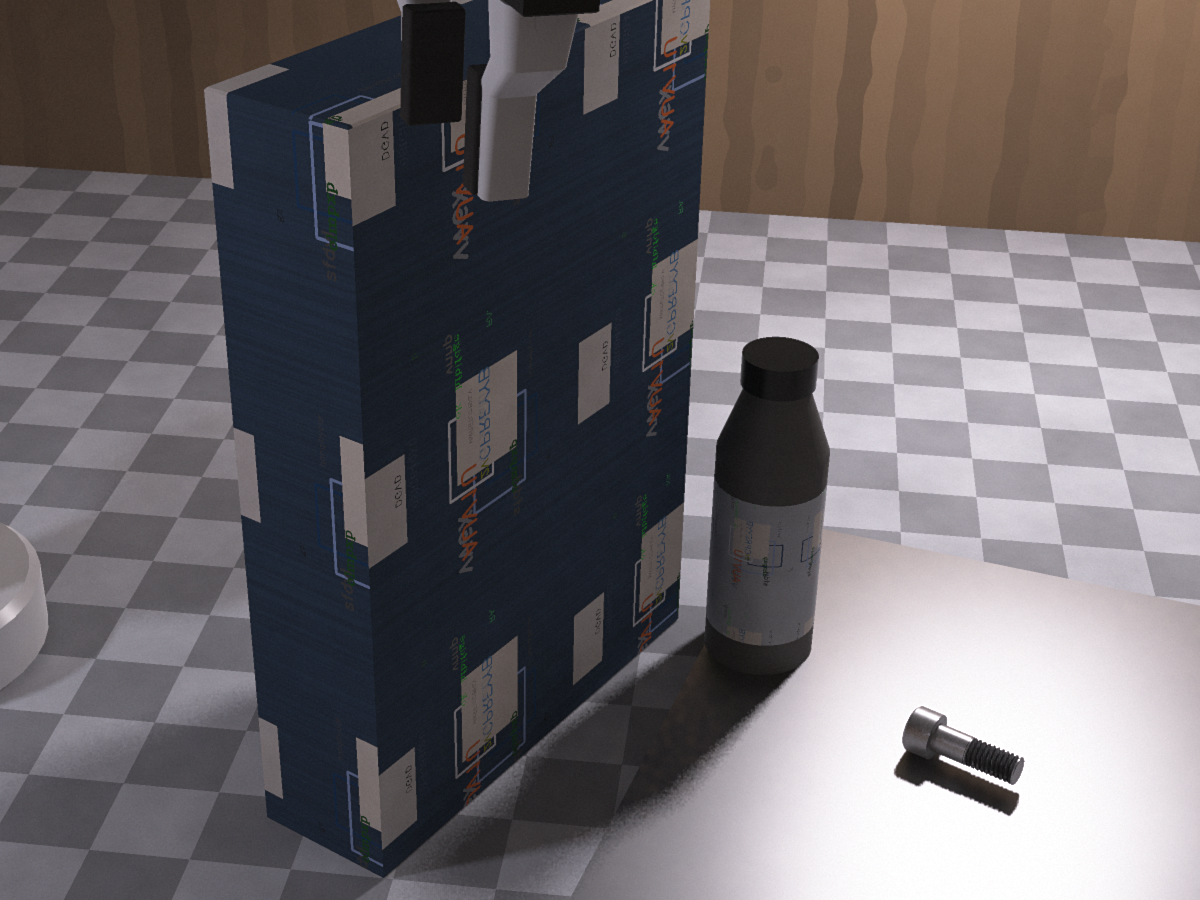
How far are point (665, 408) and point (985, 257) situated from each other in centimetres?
47.6

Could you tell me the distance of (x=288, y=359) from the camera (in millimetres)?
589

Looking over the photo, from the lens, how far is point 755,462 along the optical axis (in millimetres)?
737

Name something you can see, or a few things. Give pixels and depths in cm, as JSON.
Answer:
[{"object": "bolt", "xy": [958, 746], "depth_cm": 72.5}, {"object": "bottle", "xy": [768, 513], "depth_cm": 74.5}]

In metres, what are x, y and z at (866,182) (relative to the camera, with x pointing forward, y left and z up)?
(1.196, -0.169, 0.170)

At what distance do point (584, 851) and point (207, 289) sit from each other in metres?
0.52

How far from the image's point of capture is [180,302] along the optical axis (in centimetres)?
108.3

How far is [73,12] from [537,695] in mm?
675

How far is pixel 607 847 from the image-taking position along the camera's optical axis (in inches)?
27.20

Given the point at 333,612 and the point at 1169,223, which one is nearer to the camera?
the point at 333,612

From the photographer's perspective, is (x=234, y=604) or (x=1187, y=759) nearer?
(x=1187, y=759)

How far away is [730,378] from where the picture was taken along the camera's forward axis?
3.334ft

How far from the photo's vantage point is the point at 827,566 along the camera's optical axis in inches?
33.71

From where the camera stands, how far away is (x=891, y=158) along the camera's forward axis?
118.6 cm

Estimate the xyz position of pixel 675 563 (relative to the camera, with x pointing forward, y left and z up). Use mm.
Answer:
(800, -32, -48)

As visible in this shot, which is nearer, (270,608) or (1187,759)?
(270,608)

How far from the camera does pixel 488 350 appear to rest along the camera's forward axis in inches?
24.77

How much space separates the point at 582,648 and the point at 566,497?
0.256 feet
